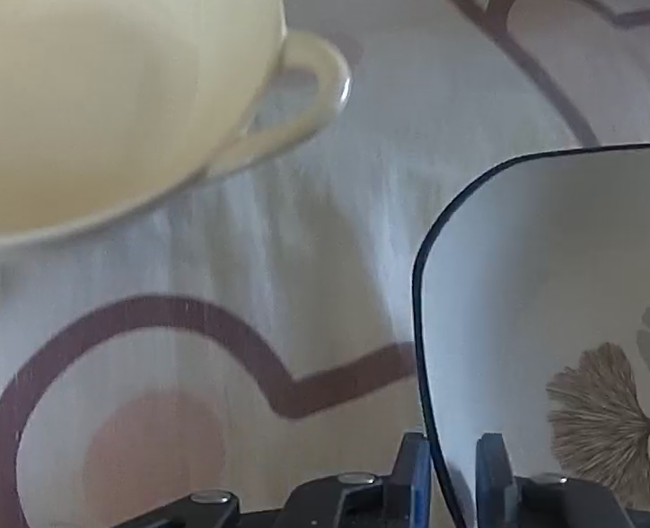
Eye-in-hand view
> What distance separates the point at (549, 389) from the camera in cm? Tell me briefly.
I'd estimate 18.4 cm.
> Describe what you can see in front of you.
A cream-coloured bowl is partly visible at the upper left, and a white dish with a dark rim and a brown plant-like design is at the right. Both rest on a pale cloth printed with thick brownish-purple curves and a pink round patch. Dark gripper jaws reach in from the bottom, near the rim of the white dish.
> how far away is the cream two-handled bowl located at (38, 69) from the camera in this shot
Answer in cm. Tell me briefly.
Roughly 26.3 cm from the viewpoint.
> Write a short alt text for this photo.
A cream bowl with a looped handle and a dark-rimmed white dish sit on a patterned cloth, with gripper jaws at the bottom edge.
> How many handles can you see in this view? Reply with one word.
One
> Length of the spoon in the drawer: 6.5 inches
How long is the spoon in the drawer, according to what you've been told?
The spoon in the drawer is 6.5 inches long.
